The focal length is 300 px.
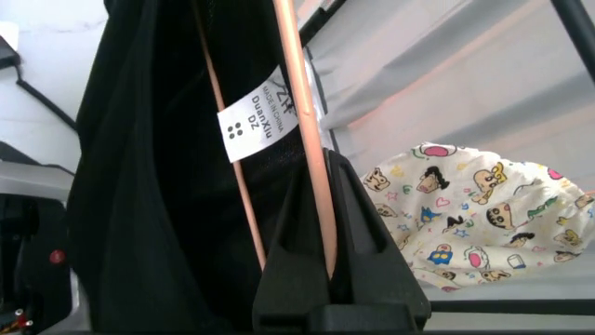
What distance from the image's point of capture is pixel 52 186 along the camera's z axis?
2.363ft

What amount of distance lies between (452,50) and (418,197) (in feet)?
3.153

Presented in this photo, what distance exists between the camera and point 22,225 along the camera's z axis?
0.694m

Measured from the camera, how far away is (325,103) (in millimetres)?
1766

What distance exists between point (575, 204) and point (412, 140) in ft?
3.100

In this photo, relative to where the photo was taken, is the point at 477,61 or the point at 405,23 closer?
the point at 477,61

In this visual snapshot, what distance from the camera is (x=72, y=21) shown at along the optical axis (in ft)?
3.661

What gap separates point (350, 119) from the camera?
162.2 centimetres

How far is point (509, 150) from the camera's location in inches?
42.89

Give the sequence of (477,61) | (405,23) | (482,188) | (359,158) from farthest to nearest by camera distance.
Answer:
(359,158), (405,23), (477,61), (482,188)

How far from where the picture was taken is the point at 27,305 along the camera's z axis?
27.53 inches

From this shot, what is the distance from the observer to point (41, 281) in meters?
0.658

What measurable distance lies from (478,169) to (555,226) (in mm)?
175

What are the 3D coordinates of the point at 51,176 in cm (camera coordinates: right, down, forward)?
(-60.5, 2.3, 73.2)

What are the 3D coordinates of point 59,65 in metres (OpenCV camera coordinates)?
(-0.832, -0.356, 1.042)

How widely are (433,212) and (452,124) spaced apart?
0.840m

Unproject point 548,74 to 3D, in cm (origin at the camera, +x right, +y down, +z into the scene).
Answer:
(83.3, -30.6, 99.2)

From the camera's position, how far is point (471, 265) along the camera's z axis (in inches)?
24.43

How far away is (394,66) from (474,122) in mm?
433

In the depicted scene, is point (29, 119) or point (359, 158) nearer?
point (29, 119)

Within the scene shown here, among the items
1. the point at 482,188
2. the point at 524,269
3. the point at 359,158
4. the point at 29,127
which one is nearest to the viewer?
the point at 482,188

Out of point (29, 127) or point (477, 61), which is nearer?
point (29, 127)

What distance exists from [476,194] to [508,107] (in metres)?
0.812
